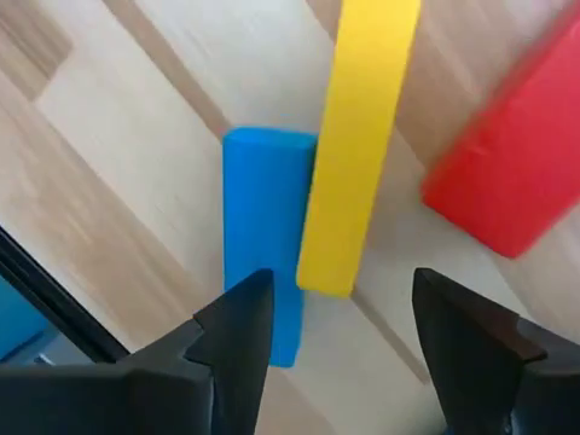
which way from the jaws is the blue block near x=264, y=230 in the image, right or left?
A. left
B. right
A
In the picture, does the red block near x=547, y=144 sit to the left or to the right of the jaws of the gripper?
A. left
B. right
B
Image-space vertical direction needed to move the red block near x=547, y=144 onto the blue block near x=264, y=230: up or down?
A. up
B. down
B
